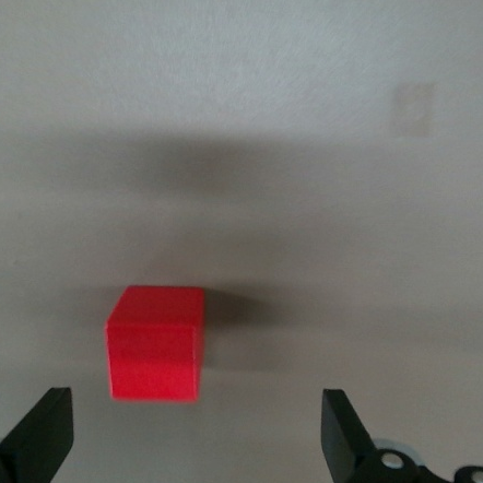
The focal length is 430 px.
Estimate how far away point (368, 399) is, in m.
0.30
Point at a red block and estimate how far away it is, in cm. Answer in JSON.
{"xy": [154, 321], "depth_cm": 22.9}
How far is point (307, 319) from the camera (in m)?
0.28
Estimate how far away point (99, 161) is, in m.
0.25
